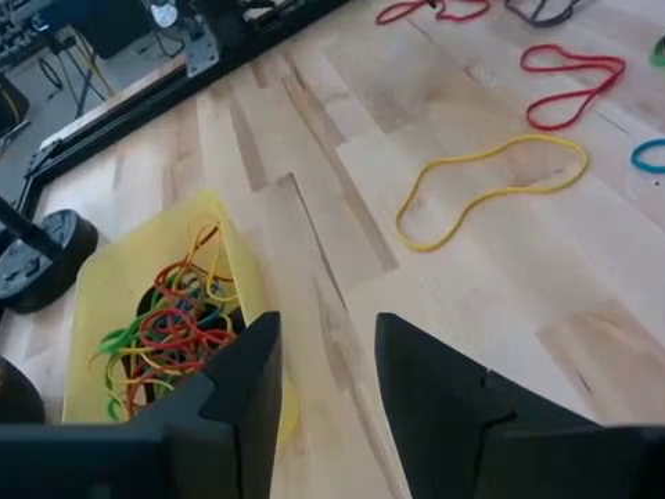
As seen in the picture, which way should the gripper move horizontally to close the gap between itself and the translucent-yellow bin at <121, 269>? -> left
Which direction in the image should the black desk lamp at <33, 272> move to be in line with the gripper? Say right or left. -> right
